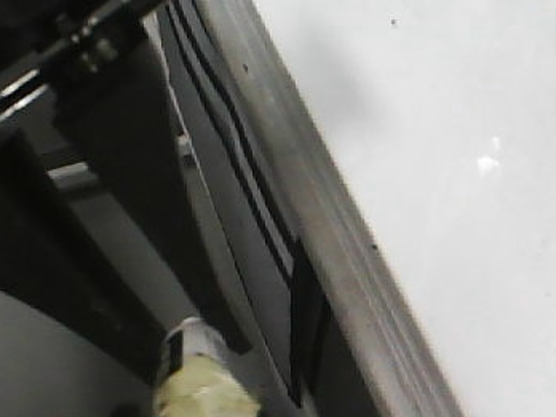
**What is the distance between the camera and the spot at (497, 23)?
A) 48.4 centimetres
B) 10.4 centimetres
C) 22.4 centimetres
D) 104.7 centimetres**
C) 22.4 centimetres

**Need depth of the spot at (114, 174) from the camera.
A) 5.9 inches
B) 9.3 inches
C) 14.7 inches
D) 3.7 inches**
A) 5.9 inches

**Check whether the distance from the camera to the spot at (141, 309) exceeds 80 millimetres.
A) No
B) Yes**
B) Yes

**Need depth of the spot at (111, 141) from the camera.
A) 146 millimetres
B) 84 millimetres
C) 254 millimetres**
A) 146 millimetres

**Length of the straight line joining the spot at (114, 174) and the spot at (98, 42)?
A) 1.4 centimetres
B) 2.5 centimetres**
B) 2.5 centimetres

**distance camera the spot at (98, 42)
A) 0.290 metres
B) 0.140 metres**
B) 0.140 metres

